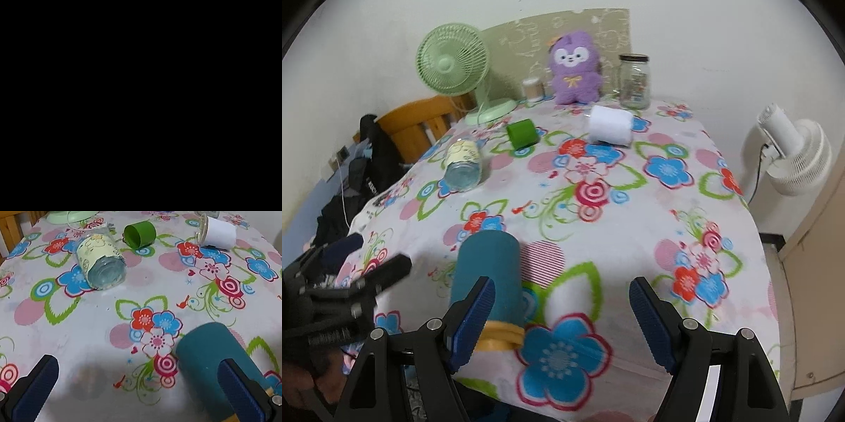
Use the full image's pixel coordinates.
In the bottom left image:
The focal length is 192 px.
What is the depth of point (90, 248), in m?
0.270
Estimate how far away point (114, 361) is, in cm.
21.3
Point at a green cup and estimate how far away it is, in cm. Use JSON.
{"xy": [140, 235], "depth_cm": 35.0}
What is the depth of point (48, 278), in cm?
32.1
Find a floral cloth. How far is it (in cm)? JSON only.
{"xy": [104, 327], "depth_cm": 24.7}
